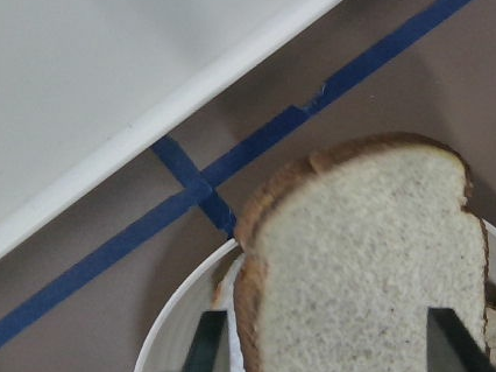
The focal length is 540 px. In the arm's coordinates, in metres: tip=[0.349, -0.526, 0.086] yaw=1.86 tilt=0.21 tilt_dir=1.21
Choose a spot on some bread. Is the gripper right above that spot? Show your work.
Bread: at (360, 237)
Spot straight below the gripper: (301, 278)
Gap right in the image ~ 0.024 m
Gap up in the image ~ 0.013 m
Image right, in the arm's axes = (cos(yaw), sin(yaw)) = (cos(1.86), sin(1.86)) = (-0.285, 0.958)
Image up, in the arm's axes = (-sin(yaw), cos(yaw)) = (-0.958, -0.285)
Move = gap right * image right + gap up * image up = 0.024 * (-0.285, 0.958) + 0.013 * (-0.958, -0.285) = (-0.019, 0.019) m
Goal = tip + move = (0.349, -0.526) + (-0.019, 0.019) = (0.330, -0.507) m
Distance to move = sqrt((-0.019)**2 + 0.019**2) = 0.027 m
Lined up (within 0.02 m)? 0.027 >= 0.02, so no
